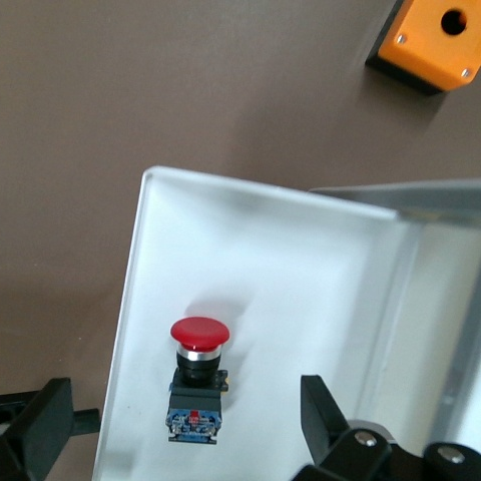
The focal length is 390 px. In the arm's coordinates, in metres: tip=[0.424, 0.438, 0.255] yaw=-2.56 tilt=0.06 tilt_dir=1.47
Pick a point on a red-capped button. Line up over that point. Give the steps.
Red-capped button: pixel (201, 335)
Where the gripper would land: (200, 302)
Gap right in the image ≈ 0.002 m
Gap up in the image ≈ -0.011 m
Image right, in the arm's axes = (cos(yaw), sin(yaw)) = (cos(-2.56), sin(-2.56)) = (-0.836, -0.549)
Image up, in the arm's axes = (-sin(yaw), cos(yaw)) = (0.549, -0.836)
Move = gap right · image right + gap up · image up = 0.002 · (-0.836, -0.549) + (-0.011) · (0.549, -0.836) = (-0.008, 0.008) m
Goal = tip + move = (0.424, 0.438) + (-0.008, 0.008) = (0.416, 0.446) m
Distance to move = √((-0.008)² + 0.008²) = 0.011 m
Lined up before the move (within 0.02 m)? 0.011 < 0.02, so yes
